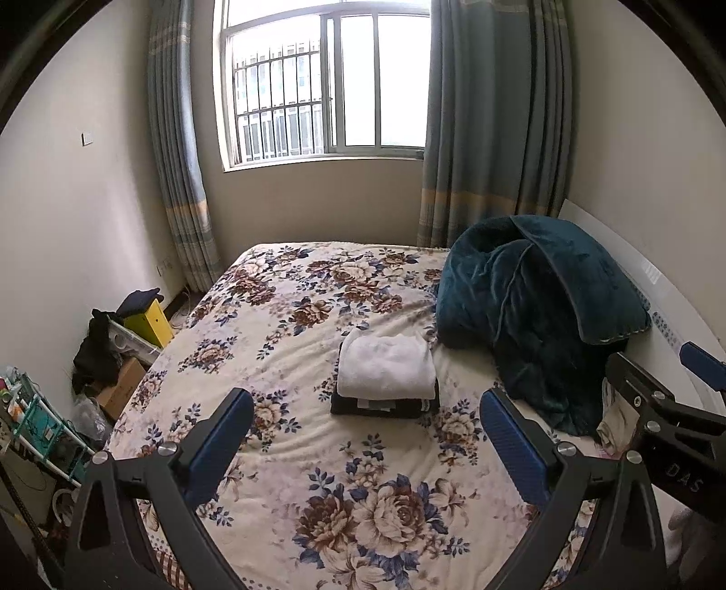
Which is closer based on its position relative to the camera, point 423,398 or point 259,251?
point 423,398

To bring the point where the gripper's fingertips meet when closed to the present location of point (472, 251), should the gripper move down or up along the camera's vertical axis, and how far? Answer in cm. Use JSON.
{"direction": "up", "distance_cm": 27.3}

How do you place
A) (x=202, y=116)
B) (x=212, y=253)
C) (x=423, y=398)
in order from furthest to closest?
(x=212, y=253)
(x=202, y=116)
(x=423, y=398)

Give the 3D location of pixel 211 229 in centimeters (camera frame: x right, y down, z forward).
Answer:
(-116.3, -58.3, 181.9)

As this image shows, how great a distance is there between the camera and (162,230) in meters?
1.735

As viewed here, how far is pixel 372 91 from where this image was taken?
1.358 metres

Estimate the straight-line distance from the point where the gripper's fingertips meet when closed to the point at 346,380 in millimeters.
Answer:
616

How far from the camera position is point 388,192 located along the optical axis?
163.4 centimetres

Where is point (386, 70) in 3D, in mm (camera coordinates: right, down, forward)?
(133, -1445, 1238)

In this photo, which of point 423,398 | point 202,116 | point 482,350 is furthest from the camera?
point 202,116

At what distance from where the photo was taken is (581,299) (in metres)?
0.719

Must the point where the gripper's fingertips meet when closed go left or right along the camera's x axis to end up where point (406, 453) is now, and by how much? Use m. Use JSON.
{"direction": "right", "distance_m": 0.115}

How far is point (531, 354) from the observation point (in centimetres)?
79.1

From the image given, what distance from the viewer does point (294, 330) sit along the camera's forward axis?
41.76 inches

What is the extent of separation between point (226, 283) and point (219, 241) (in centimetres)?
84.6

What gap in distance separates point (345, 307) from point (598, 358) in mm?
1033

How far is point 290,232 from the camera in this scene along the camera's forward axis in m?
1.873

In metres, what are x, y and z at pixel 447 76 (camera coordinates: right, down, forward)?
(0.438, -1.220, 1.044)

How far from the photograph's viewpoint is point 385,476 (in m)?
0.627

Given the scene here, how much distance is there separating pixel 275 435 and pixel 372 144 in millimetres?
1695

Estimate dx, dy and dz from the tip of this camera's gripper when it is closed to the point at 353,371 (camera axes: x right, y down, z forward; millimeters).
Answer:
(-30, 139, 602)

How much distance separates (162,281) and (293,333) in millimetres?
1580

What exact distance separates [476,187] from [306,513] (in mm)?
1702

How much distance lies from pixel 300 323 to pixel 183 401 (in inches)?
21.85

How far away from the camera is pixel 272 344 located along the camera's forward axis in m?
0.999

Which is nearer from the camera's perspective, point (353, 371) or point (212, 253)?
point (353, 371)

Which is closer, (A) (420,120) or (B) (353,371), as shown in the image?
(B) (353,371)
